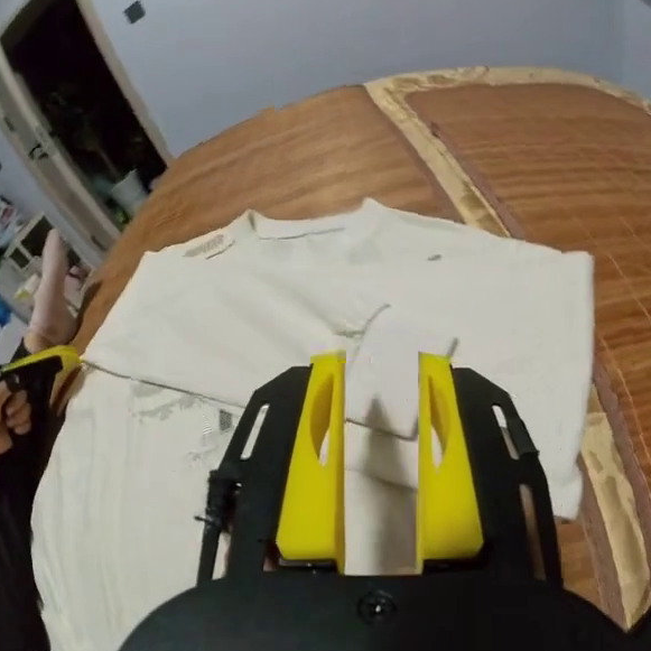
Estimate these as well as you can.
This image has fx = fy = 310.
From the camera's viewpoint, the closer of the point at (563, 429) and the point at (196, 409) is the point at (563, 429).
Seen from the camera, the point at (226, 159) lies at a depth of 94.7 cm.
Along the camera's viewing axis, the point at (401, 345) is 28.9 cm out.
